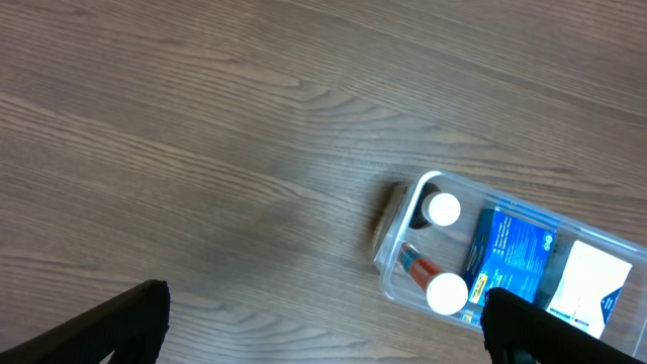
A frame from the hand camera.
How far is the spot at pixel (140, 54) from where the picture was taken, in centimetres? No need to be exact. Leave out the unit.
38
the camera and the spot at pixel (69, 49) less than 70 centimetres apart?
yes
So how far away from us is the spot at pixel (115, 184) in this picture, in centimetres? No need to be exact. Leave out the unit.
38
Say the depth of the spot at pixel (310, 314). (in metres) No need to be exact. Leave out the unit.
0.40
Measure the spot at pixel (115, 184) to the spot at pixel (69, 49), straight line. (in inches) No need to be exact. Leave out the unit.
7
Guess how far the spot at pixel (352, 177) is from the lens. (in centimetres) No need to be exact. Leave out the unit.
40
